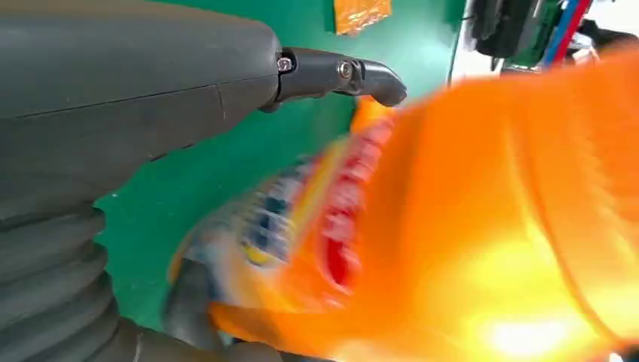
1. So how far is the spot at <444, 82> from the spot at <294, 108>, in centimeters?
48.9 cm.
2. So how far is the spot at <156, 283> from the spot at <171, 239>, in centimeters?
4.3 cm.
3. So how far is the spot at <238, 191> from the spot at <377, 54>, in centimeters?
29.0 cm.
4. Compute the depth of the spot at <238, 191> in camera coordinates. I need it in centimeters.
34.2 cm.
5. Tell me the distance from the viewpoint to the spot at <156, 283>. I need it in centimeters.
29.1 cm.
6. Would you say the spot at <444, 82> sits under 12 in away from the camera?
Nope.
